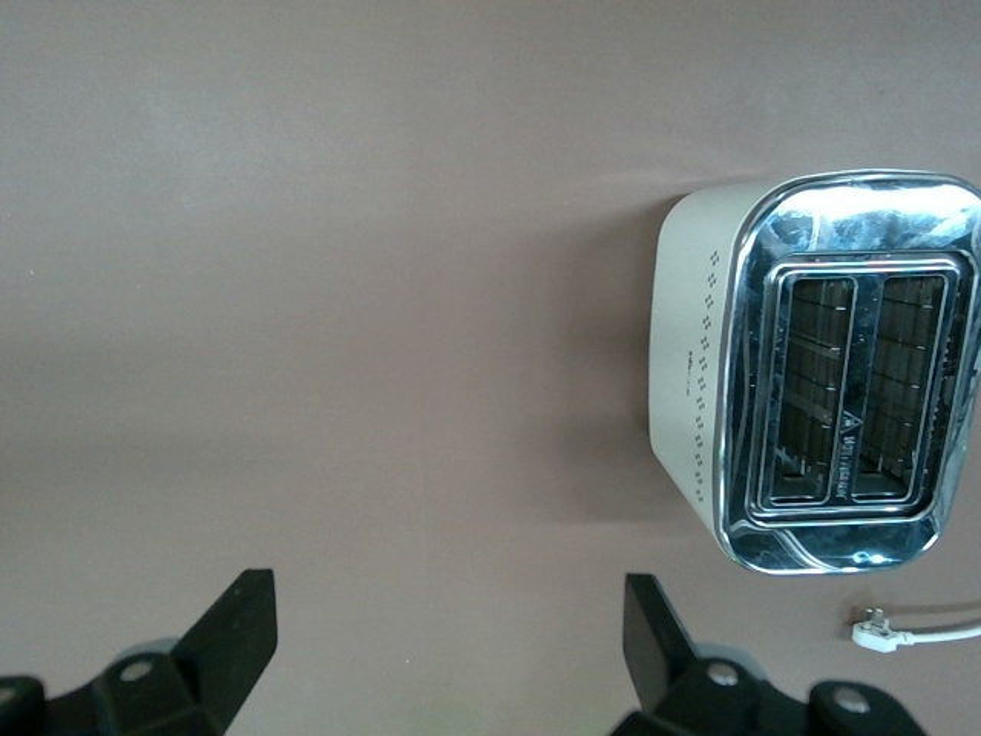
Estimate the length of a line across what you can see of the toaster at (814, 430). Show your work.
Actual size ≈ 24.1 cm
Edge pixels: (814, 175), (814, 572)
Size in the image = 572 - 175 = 397 px
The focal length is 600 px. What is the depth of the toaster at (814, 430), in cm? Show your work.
Distance = focal length * actual size / size in the image = 600 * 24.1 / 397 = 36.4 cm
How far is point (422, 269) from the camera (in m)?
0.501
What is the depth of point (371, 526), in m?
0.558
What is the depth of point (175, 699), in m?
0.100
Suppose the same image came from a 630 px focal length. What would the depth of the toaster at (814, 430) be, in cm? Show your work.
Distance = focal length * actual size / size in the image = 630 * 24.1 / 397 = 38.2 cm
